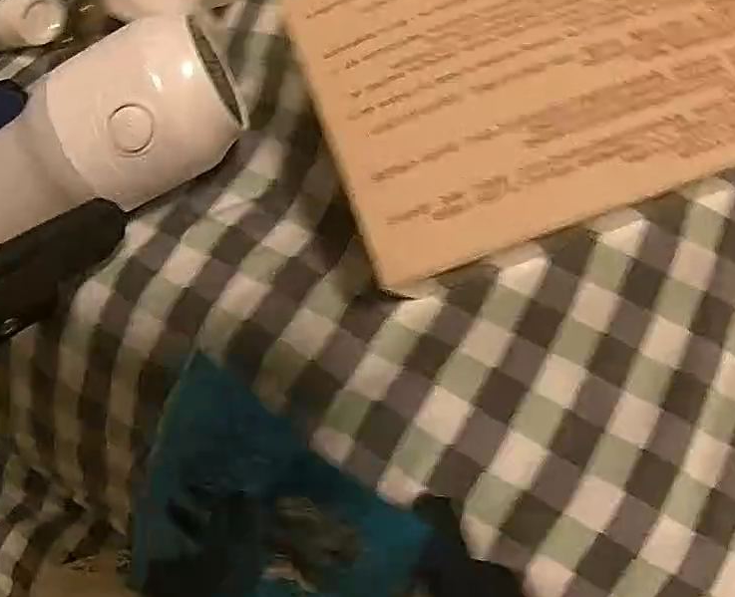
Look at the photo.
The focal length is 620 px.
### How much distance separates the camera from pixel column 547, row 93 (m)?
0.121 m

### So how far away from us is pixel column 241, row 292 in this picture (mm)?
149 mm

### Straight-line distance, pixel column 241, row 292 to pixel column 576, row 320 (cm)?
8.0 cm

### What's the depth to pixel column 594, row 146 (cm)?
11.8 cm

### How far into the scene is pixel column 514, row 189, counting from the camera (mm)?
122 mm

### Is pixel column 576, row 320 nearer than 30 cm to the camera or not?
yes

